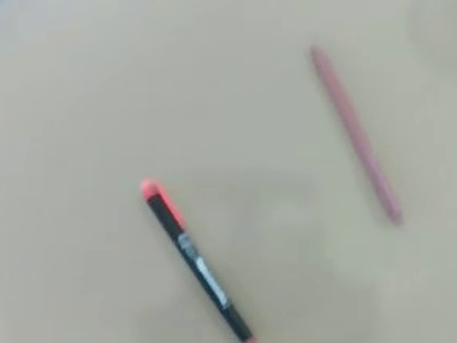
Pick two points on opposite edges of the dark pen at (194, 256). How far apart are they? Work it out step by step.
True size ~ 13.7 cm
Endpoints: (144, 181), (252, 342)
Size in pixels = sqrt((252 - 144)**2 + (342 - 181)**2) = 194 px
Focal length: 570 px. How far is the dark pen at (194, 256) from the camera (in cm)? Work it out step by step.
Depth = focal length * true size / size in pixels = 570 * 13.7 / 194 = 40.3 cm
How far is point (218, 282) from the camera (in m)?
0.40
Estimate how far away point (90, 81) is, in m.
0.41
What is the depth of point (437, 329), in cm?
40.1
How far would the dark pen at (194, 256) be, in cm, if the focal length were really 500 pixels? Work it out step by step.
Depth = focal length * true size / size in pixels = 500 * 13.7 / 194 = 35.3 cm
